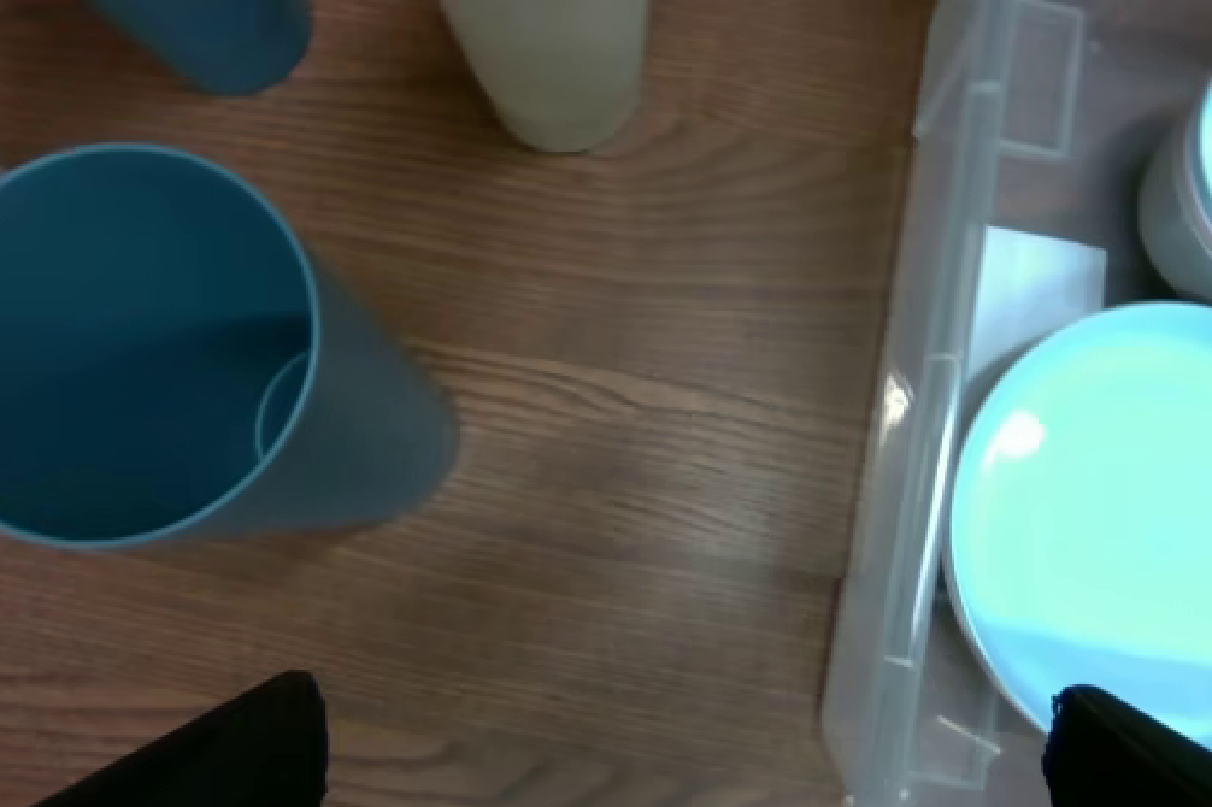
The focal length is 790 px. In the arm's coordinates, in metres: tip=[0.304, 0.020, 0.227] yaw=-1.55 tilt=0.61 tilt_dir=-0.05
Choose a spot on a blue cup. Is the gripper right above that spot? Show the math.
Blue cup: at (174, 396)
Going straight down, the gripper lands at: (661, 602)
Gap right in the picture ≈ -0.162 m
Gap up in the picture ≈ 0.068 m
Picture right, in the arm's axes = (cos(yaw), sin(yaw)) = (cos(-1.55), sin(-1.55)) = (0.021, -1.000)
Picture up, in the arm's axes = (-sin(yaw), cos(yaw)) = (1.000, 0.021)
Move = gap right · picture right + gap up · picture up = -0.162 · (0.021, -1.000) + 0.068 · (1.000, 0.021) = (0.065, 0.163) m
Target = tip + move = (0.304, 0.020) + (0.065, 0.163) = (0.369, 0.183) m
Length of the move = √(0.065² + 0.163²) = 0.175 m
Lined up (within 0.02 m)? 0.175 ≥ 0.02, so no
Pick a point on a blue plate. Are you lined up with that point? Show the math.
Blue plate: at (1186, 528)
Going straight down, the gripper lands at: (661, 602)
Gap right in the picture ≈ 0.216 m
Gap up in the picture ≈ 0.032 m
Picture right, in the arm's axes = (cos(yaw), sin(yaw)) = (cos(-1.55), sin(-1.55)) = (0.021, -1.000)
Picture up, in the arm's axes = (-sin(yaw), cos(yaw)) = (1.000, 0.021)
Move = gap right · picture right + gap up · picture up = 0.216 · (0.021, -1.000) + 0.032 · (1.000, 0.021) = (0.037, -0.215) m
Target = tip + move = (0.304, 0.020) + (0.037, -0.215) = (0.341, -0.195) m
Length of the move = √(0.037² + (-0.215)²) = 0.218 m
Lined up (within 0.02 m)? 0.218 ≥ 0.02, so no
